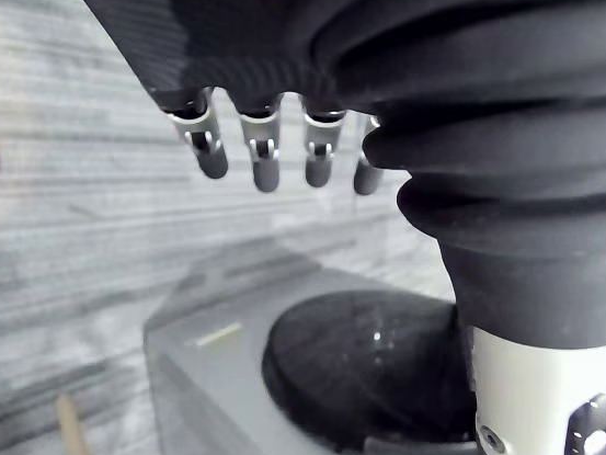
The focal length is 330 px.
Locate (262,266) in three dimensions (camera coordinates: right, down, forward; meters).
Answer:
(-0.109, 0.106, 0.876)

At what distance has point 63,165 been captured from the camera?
1.808 feet

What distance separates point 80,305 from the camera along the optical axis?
59.6cm

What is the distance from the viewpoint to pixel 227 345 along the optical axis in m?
0.601

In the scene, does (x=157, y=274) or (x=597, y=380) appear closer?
(x=597, y=380)

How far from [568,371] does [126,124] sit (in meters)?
0.695

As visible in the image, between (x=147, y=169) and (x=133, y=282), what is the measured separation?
0.739 feet

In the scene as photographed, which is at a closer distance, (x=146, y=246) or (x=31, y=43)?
(x=31, y=43)

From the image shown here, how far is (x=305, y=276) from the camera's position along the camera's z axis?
3.081ft

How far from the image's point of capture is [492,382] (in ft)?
0.249

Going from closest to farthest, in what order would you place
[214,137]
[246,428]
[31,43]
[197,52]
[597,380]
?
1. [597,380]
2. [197,52]
3. [214,137]
4. [246,428]
5. [31,43]

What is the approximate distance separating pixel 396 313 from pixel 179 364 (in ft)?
1.416

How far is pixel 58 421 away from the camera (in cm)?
59.1

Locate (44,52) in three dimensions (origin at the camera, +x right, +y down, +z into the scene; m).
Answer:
(-0.399, -0.270, 0.514)

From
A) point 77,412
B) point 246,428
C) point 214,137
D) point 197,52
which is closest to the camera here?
point 197,52

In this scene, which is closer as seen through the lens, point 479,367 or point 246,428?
point 479,367

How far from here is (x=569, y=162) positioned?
4.5cm

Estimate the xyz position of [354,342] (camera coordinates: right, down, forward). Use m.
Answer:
(0.088, 0.199, 0.565)

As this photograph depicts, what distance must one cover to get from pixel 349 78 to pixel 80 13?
2.219 feet

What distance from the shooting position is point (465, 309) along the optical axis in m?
0.069

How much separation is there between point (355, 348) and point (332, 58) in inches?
21.48

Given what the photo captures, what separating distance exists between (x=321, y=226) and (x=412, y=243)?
1.972ft

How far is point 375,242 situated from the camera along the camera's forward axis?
1.246 meters
